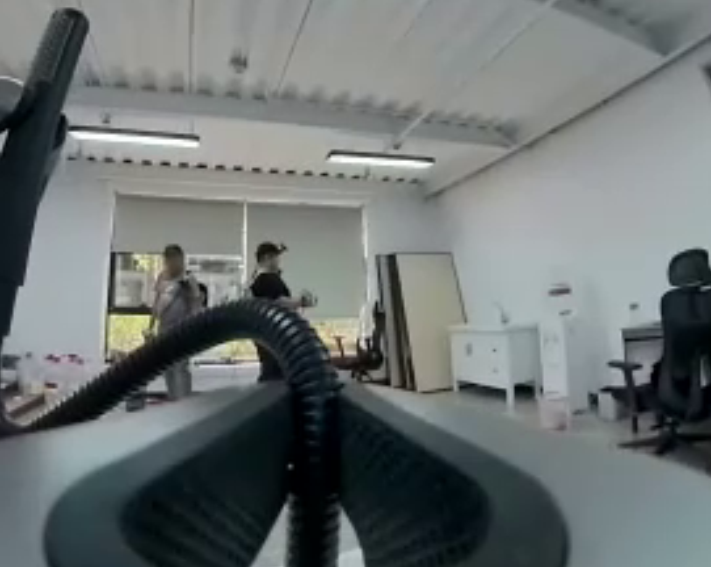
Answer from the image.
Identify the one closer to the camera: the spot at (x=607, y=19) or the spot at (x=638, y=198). The spot at (x=607, y=19).
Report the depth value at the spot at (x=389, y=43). 7.8 ft.
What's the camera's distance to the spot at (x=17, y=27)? 5.5 ft.
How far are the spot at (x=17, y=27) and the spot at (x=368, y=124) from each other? 9.5 ft.
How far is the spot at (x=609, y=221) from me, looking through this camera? 10.4 ft.
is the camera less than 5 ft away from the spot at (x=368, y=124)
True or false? False.
